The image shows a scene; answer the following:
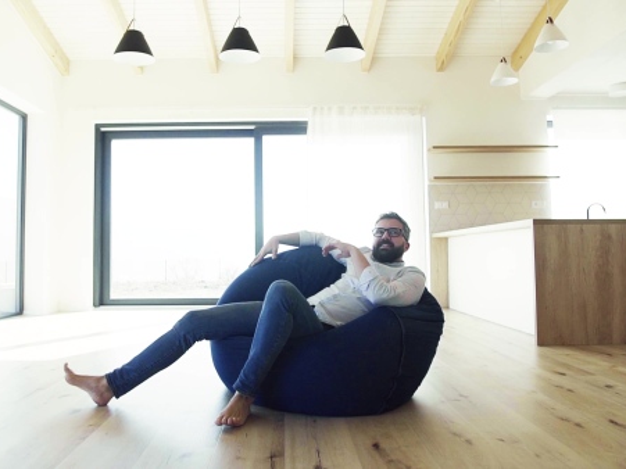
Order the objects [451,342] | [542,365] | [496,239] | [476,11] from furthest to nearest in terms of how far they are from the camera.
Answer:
[476,11]
[496,239]
[451,342]
[542,365]

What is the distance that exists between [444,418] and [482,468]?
0.47 metres

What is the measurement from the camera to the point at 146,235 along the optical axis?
6559 millimetres

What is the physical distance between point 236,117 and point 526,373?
4.51 m

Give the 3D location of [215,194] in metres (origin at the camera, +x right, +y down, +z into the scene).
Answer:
(-1.32, -0.54, 6.59)

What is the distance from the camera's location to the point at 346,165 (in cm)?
603

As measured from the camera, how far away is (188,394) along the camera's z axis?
7.43 ft

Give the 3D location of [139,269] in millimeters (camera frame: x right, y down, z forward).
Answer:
(-2338, 476, 6493)

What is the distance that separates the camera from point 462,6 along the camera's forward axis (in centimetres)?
533

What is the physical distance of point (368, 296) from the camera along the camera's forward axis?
1988 millimetres

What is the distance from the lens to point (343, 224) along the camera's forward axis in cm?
598

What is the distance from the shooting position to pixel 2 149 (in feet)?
17.1

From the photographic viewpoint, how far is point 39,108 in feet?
18.0

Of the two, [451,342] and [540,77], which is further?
[540,77]

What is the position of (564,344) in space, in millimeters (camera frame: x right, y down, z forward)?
(1764, 778, 3567)

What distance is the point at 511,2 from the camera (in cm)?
554

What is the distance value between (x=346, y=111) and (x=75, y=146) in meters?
3.37

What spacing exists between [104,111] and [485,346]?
16.6 ft

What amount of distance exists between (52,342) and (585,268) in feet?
13.1

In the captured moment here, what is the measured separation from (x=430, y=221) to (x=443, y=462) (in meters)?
4.74

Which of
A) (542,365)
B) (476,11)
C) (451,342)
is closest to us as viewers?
(542,365)

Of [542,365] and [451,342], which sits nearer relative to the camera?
[542,365]

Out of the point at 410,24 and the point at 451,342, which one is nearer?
the point at 451,342
